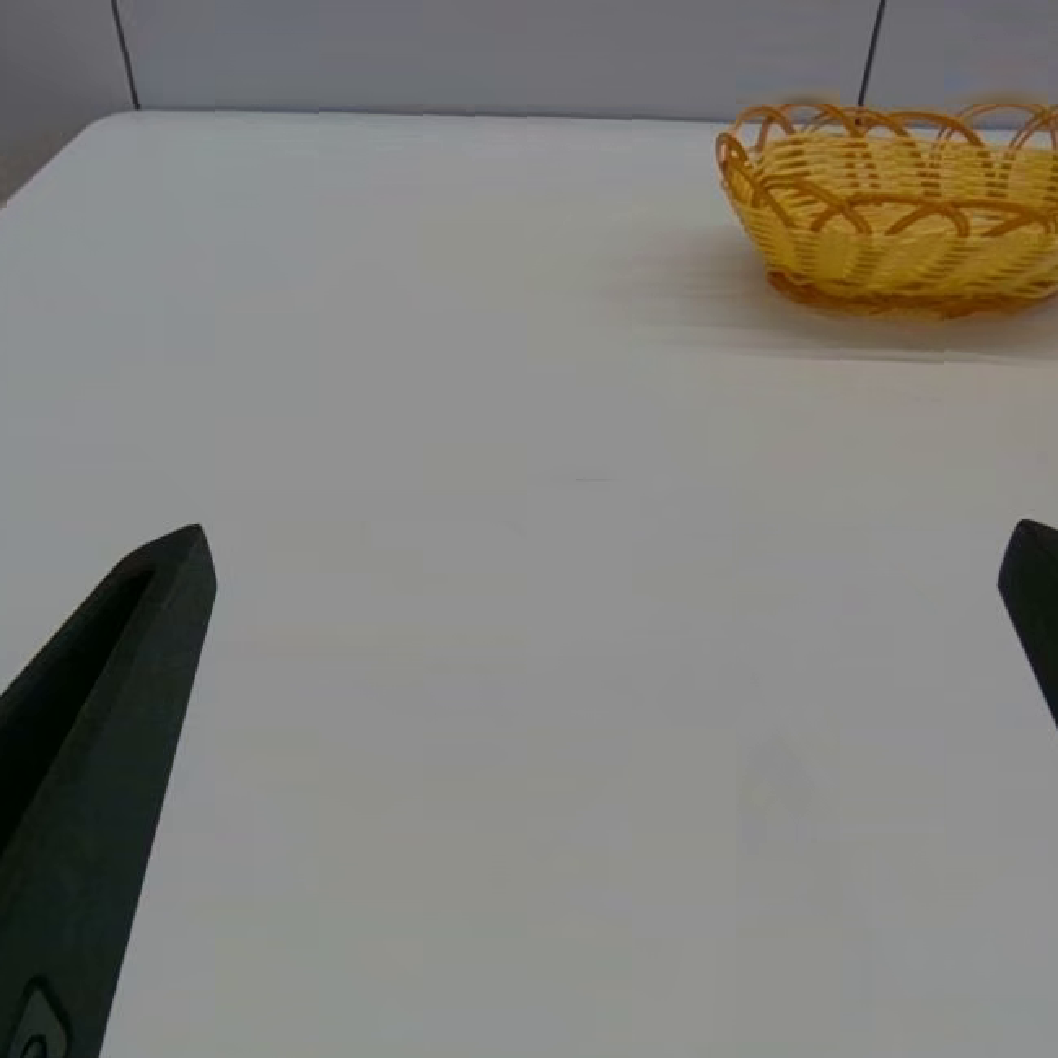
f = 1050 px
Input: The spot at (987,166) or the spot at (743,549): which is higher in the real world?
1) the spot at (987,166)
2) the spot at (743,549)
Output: 1)
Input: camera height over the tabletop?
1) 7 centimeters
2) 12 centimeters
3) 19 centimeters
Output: 3)
